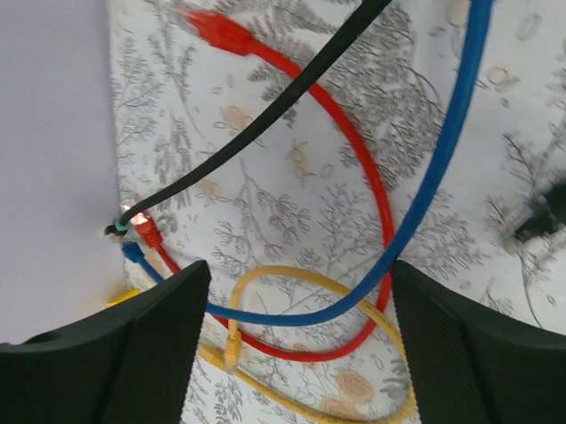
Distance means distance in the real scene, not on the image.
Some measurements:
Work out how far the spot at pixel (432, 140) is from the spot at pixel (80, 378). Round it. 14 cm
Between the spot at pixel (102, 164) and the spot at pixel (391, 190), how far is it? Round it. 23 cm
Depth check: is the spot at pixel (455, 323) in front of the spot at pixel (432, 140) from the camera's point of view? yes
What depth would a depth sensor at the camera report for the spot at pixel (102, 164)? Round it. 30 cm
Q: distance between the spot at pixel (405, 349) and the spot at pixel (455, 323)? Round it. 5 cm
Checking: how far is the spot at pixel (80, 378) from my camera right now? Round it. 7 cm
